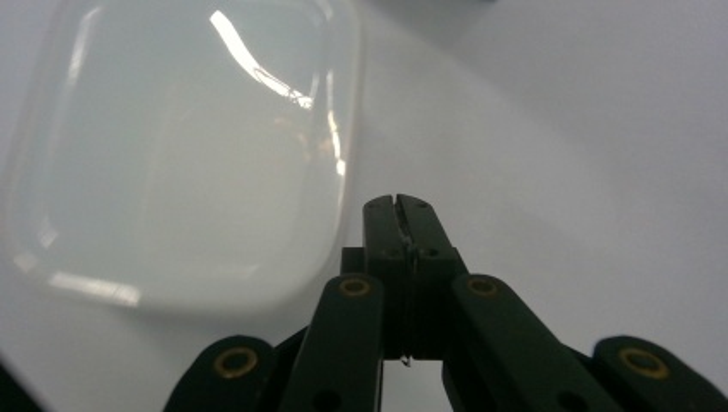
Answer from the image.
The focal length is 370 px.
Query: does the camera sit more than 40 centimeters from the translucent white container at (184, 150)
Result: no
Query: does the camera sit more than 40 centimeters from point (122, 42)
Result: no
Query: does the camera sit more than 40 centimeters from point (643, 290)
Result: no
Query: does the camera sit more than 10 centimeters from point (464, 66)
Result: yes
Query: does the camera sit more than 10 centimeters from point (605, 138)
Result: yes
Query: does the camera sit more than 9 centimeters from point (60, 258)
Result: yes
